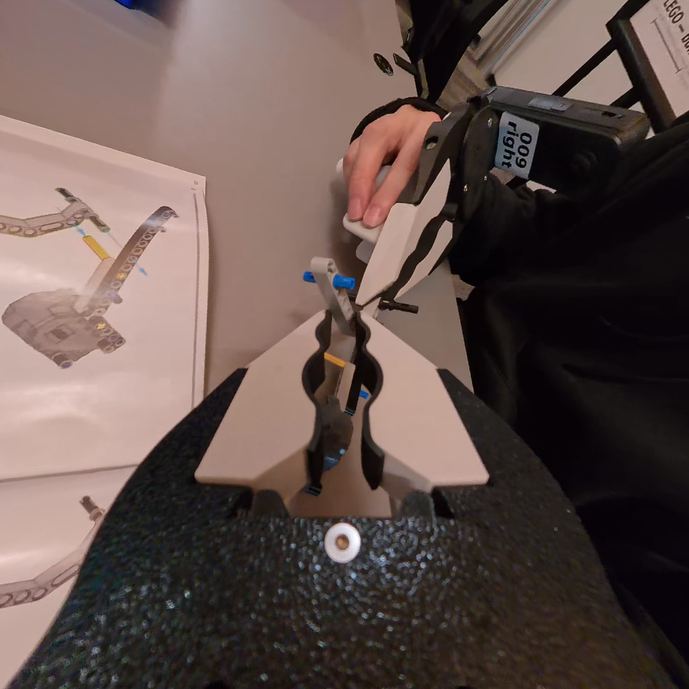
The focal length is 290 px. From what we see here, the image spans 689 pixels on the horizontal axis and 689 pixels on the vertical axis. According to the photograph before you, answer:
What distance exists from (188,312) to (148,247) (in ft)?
0.126

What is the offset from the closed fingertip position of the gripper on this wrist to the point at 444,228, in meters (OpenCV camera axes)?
(0.073, -0.070, 0.058)

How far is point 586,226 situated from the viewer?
290mm

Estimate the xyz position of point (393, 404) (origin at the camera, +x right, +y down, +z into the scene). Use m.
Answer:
(0.014, 0.017, 0.083)

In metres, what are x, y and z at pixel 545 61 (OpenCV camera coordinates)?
(1.748, -2.462, 2.512)

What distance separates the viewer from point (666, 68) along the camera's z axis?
1.430ft

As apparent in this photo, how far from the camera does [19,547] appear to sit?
0.352 ft

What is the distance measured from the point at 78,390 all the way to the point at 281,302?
12.8cm

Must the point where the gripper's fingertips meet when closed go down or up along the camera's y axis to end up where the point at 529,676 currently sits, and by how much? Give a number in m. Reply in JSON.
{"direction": "down", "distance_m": 0.057}

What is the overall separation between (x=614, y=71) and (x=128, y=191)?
324.7 cm

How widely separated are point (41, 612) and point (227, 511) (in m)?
0.121

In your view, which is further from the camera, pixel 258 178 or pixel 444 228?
pixel 258 178

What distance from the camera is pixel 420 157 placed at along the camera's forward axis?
0.170m

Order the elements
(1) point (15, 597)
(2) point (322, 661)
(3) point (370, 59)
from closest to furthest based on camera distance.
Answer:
(2) point (322, 661)
(1) point (15, 597)
(3) point (370, 59)

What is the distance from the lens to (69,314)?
136 millimetres

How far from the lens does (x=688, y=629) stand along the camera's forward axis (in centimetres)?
20.4

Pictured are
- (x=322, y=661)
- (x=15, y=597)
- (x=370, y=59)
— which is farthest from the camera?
(x=370, y=59)

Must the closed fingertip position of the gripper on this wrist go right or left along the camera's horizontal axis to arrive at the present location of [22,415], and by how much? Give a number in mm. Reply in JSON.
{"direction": "left", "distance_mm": 144}

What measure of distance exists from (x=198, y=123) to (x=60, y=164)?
11.0 centimetres

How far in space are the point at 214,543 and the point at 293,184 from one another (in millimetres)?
279

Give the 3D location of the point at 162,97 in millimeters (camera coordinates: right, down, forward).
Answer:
(-137, -186, 218)

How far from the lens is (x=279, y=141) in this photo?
267 millimetres

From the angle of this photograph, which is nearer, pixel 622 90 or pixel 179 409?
pixel 179 409

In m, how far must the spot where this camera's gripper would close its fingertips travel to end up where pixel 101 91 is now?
0.231

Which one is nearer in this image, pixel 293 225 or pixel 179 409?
pixel 179 409

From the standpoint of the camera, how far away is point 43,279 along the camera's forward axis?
0.131 metres

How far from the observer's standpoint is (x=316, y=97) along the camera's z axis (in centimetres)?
31.3
